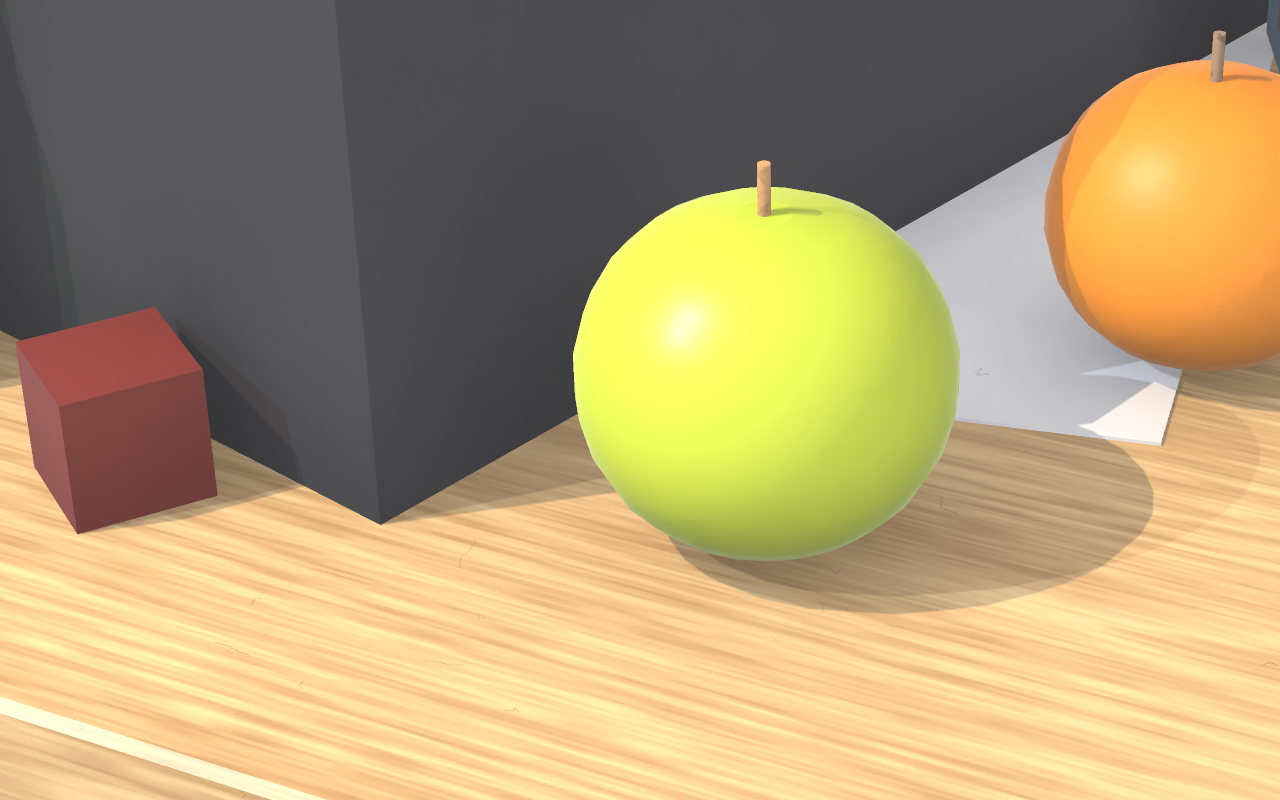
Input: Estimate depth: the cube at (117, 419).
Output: 23.2 inches
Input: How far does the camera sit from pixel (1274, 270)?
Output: 23.6 inches
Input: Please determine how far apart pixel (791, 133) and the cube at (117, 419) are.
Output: 6.3 inches
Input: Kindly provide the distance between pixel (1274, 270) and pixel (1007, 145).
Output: 5.0 inches
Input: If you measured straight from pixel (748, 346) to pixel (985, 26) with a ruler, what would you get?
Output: 7.1 inches
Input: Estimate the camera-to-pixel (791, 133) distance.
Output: 25.7 inches
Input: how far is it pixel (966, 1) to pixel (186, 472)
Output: 8.3 inches
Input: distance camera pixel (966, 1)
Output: 27.0 inches
